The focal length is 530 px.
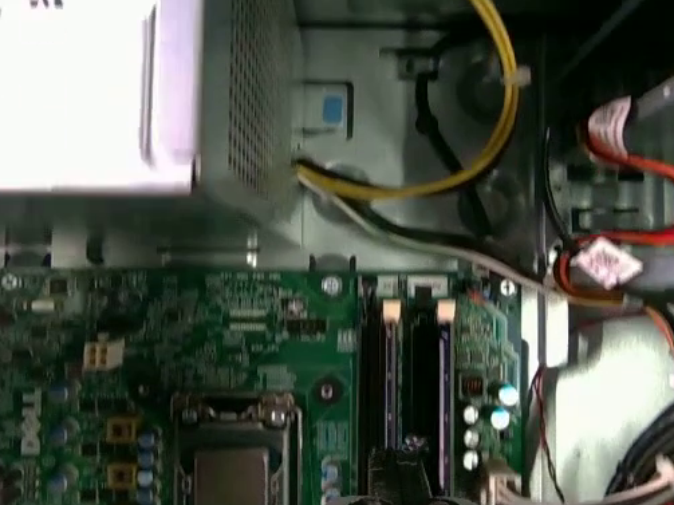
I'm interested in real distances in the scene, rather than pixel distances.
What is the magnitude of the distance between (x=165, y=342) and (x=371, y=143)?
0.399ft

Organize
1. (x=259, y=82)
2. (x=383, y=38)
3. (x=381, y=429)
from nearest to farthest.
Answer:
(x=259, y=82)
(x=381, y=429)
(x=383, y=38)

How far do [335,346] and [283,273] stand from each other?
3.7 centimetres

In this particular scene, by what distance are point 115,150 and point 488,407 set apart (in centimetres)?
17.8

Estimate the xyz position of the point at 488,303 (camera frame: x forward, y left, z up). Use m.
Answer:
(0.218, -0.063, -0.021)

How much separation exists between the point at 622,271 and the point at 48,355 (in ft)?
0.712

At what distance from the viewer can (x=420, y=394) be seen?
20.9cm

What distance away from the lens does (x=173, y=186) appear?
0.081m

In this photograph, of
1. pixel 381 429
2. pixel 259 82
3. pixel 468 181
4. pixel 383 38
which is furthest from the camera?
pixel 383 38

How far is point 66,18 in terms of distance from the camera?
3.24 inches

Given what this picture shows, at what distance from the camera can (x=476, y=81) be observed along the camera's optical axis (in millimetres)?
234

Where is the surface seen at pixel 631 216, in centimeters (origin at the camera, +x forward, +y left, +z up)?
(22.1, -12.7, 1.6)

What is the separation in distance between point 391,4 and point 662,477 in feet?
0.650

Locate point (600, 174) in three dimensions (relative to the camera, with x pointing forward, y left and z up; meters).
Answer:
(0.224, -0.114, 0.034)

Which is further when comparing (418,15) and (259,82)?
(418,15)

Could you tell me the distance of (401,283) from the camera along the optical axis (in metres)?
0.218

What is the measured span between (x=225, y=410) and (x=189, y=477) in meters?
0.030

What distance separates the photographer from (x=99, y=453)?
0.719 ft

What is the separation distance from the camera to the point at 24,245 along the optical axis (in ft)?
0.745

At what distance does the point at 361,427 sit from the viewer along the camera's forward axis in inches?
8.43

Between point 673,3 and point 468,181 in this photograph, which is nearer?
point 673,3

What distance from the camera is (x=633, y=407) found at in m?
0.228
